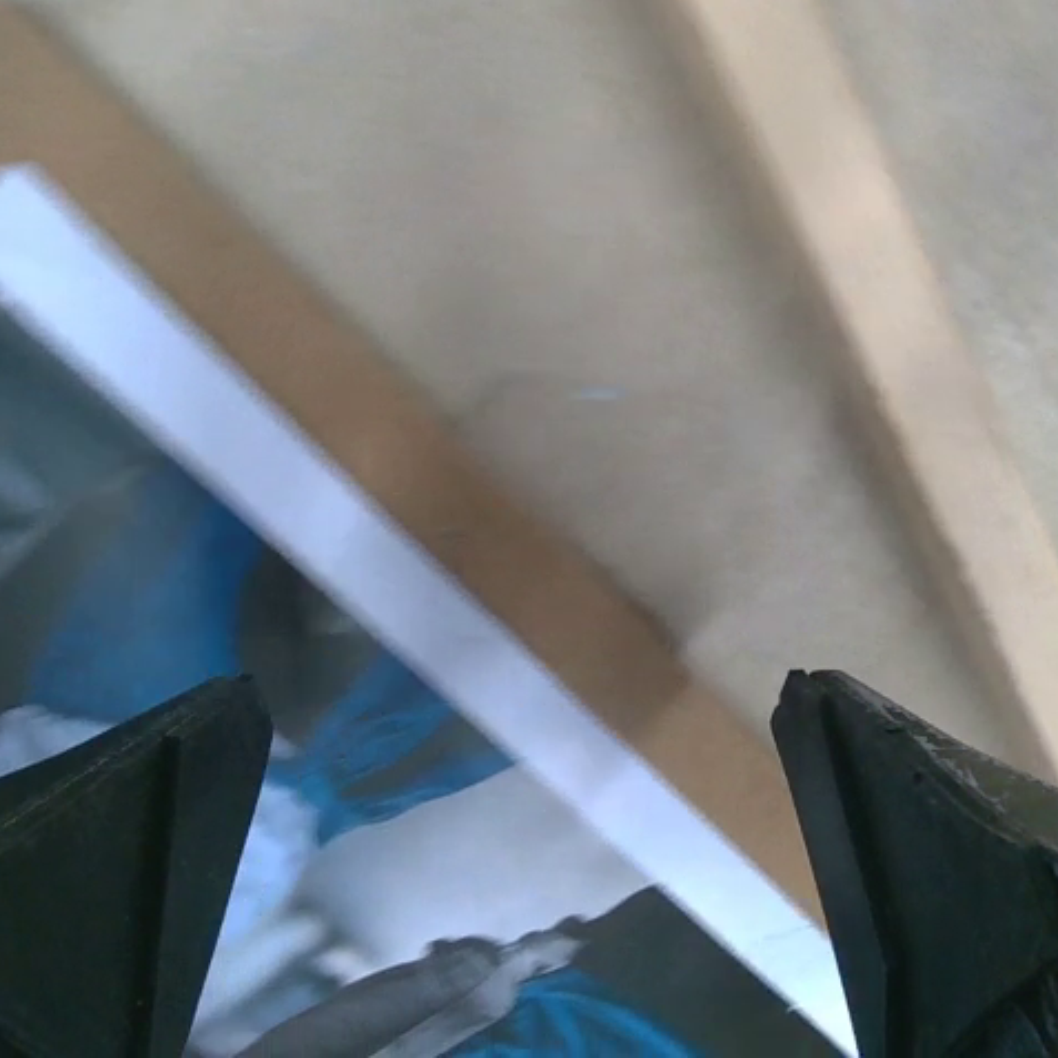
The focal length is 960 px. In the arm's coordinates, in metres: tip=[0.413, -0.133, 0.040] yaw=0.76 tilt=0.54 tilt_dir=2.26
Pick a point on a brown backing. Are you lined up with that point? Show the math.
Brown backing: at (12, 105)
Spot straight below the gripper: (528, 640)
Error right in the picture ≈ -0.074 m
Error up in the picture ≈ 0.086 m
Picture right, in the arm's axes = (cos(yaw), sin(yaw)) = (cos(0.76), sin(0.76)) = (0.725, 0.689)
Picture up, in the arm's axes = (-sin(yaw), cos(yaw)) = (-0.689, 0.725)
Move = error right × picture right + error up × picture up = -0.074 × (0.725, 0.689) + 0.086 × (-0.689, 0.725) = (-0.113, 0.011) m
Goal = tip + move = (0.413, -0.133) + (-0.113, 0.011) = (0.300, -0.122) m
Length of the move = √((-0.113)² + 0.011²) = 0.114 m
Lined up (within 0.02 m)? 0.114 ≥ 0.02, so no
